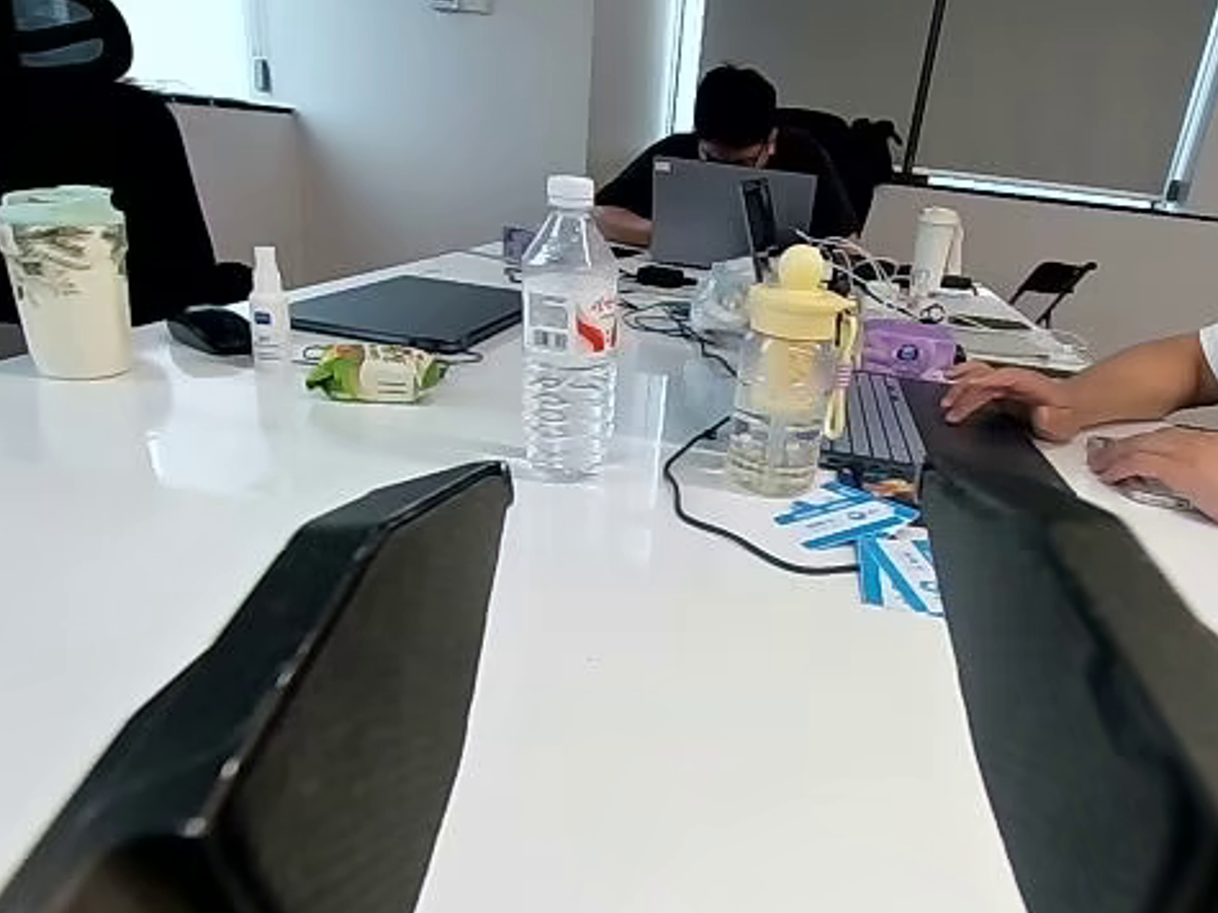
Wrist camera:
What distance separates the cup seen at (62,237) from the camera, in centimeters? about 63.3 cm
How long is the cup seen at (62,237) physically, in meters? about 0.160 m
